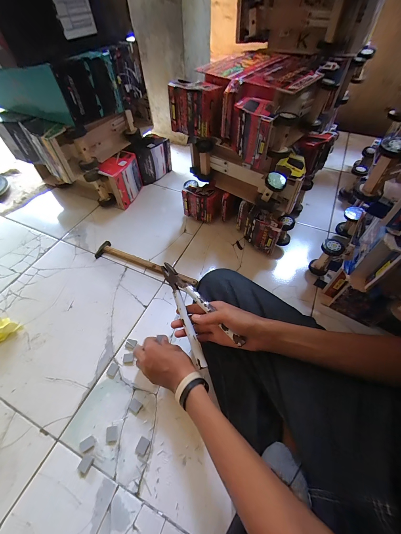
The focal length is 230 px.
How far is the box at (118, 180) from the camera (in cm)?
83.8
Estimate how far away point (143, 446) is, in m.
0.432
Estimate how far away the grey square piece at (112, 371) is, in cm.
51.3
